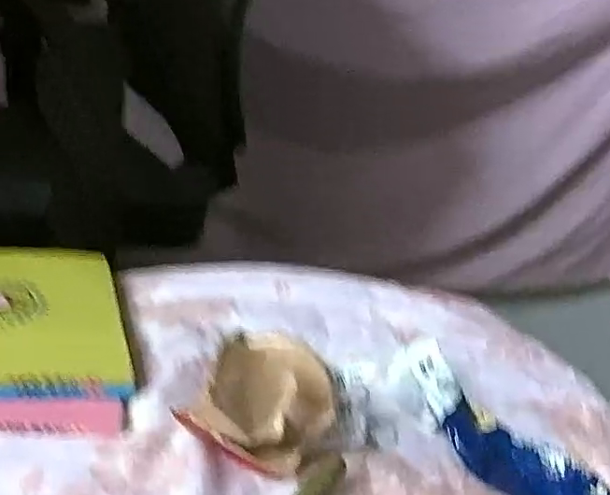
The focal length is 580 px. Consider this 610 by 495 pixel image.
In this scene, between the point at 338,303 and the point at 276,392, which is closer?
the point at 276,392

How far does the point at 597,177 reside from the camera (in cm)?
118.8

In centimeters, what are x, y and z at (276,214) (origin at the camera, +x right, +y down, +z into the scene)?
(-5.1, -6.2, 105.9)

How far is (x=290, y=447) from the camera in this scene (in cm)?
20.0

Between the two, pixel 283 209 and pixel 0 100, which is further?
pixel 283 209

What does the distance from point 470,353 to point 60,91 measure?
334mm

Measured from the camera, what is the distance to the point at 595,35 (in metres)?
1.069

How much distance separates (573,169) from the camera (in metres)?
1.149

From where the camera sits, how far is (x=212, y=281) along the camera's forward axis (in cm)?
31.9

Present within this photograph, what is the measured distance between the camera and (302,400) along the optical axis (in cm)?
20.6

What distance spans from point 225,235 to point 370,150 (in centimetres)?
31.1

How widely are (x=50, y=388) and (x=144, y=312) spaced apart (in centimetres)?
8.9

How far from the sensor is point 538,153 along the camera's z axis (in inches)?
44.60

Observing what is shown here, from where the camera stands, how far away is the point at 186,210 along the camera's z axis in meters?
0.579

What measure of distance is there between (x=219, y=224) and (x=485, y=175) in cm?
53.9

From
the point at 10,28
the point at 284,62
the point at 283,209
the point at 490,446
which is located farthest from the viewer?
the point at 283,209

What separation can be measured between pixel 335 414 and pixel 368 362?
8.3 centimetres

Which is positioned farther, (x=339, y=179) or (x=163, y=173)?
(x=339, y=179)

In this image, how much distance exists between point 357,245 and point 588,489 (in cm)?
90.2

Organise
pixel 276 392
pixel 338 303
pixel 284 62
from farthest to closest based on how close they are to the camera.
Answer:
1. pixel 284 62
2. pixel 338 303
3. pixel 276 392

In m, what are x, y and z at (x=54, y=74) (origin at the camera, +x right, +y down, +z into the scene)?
(-0.176, -0.135, 0.381)

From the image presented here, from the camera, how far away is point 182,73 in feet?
2.018

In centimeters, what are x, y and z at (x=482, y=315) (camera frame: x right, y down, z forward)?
(13.8, 4.8, 42.8)
